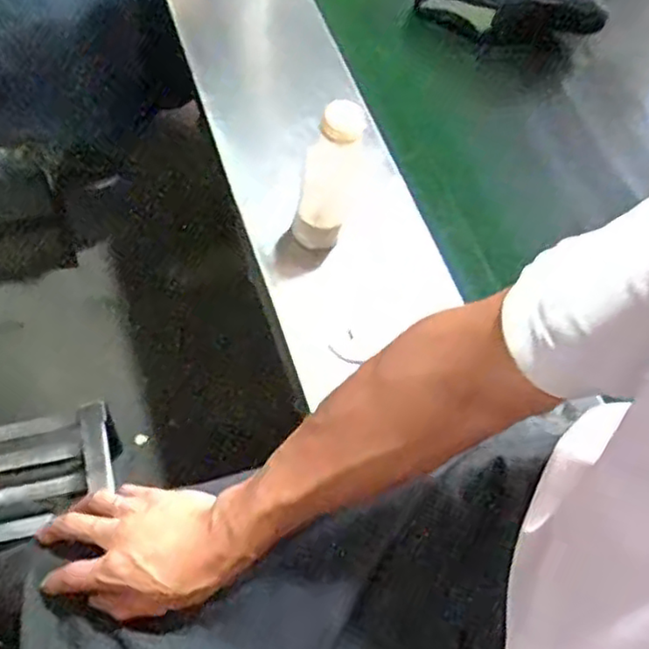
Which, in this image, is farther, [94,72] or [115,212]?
[115,212]

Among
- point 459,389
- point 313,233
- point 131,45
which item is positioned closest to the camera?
point 459,389

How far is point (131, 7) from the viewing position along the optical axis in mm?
1049

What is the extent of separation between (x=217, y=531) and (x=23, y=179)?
1.04 m

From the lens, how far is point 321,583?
0.54 m

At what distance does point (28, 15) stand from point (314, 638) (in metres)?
0.99

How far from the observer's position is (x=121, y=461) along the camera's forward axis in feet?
4.31

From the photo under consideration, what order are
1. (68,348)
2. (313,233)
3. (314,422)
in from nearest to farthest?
(314,422), (313,233), (68,348)

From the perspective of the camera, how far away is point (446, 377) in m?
0.42

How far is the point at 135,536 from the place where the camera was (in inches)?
20.65

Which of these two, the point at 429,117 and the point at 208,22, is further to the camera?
the point at 208,22

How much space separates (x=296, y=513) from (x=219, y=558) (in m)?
0.08

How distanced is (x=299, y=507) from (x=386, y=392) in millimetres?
113

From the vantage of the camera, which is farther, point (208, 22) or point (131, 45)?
point (208, 22)

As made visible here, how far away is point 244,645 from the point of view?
52.5cm

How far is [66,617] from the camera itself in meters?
0.56

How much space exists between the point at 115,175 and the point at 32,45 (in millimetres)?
287

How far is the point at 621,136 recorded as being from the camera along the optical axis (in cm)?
105.5

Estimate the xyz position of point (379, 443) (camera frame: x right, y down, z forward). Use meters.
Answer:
(0.034, 0.077, 0.448)

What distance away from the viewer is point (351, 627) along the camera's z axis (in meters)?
0.53

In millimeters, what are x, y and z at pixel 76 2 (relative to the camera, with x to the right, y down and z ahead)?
(-393, -509, 1023)

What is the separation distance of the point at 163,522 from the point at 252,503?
8.8cm

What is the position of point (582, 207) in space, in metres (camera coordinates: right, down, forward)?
(0.363, -0.167, 1.016)
